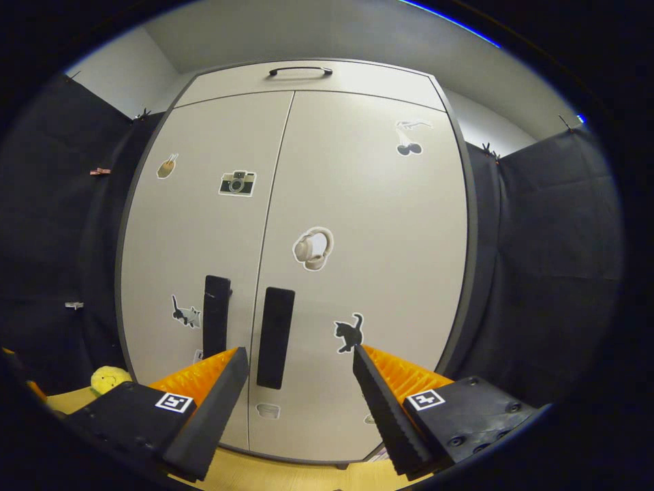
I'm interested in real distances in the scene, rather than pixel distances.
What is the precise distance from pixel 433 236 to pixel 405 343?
0.149 m

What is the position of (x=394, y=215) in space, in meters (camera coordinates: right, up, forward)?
(0.079, 0.040, 0.243)

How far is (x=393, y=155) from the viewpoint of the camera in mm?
248

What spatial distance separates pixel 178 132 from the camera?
0.850ft

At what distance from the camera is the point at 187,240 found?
0.803ft

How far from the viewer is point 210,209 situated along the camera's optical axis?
0.247 metres

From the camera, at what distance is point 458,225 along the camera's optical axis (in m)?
0.239

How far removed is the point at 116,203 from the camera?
49.0 centimetres

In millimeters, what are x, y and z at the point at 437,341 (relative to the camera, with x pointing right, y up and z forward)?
(147, -136, 230)

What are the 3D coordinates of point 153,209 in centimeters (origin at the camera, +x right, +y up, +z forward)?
(-26.0, 6.5, 25.0)

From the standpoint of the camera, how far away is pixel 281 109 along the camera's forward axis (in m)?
0.257

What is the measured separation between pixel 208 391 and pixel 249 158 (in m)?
0.282

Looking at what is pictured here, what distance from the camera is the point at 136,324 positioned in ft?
0.784

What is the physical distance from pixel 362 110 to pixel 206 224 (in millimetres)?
282

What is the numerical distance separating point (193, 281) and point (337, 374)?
232 mm

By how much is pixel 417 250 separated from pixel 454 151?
7.02 inches

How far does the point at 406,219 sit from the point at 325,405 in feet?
0.986

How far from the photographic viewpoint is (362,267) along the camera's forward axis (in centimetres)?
24.0
